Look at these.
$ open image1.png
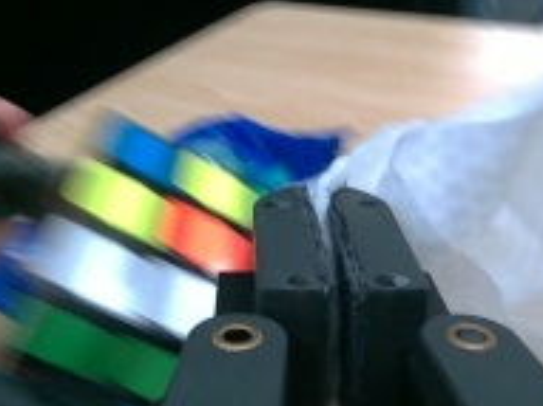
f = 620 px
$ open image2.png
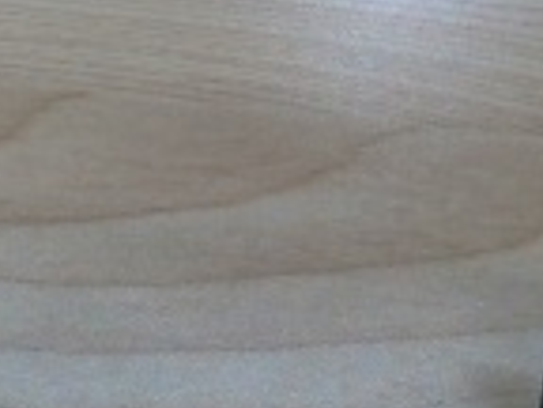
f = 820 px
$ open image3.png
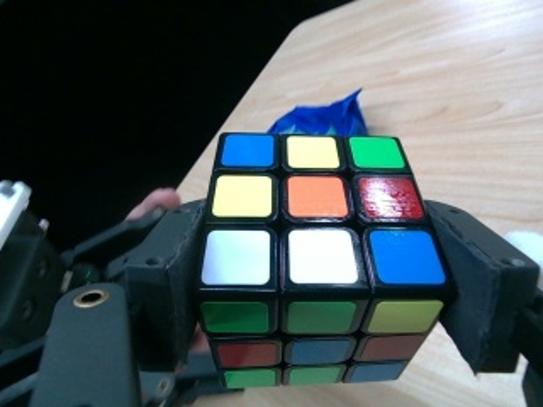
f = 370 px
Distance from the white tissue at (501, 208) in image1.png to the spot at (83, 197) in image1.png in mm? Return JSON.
{"value_mm": 95}
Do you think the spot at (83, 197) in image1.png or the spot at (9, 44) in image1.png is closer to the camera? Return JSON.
{"value": "spot at (83, 197) in image1.png"}
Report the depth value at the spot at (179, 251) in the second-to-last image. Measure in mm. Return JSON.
{"value_mm": 119}
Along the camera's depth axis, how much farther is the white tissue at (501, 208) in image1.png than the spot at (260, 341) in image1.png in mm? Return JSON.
{"value_mm": 77}
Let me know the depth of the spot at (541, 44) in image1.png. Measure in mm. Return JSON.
{"value_mm": 487}
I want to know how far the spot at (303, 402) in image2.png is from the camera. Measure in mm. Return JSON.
{"value_mm": 107}
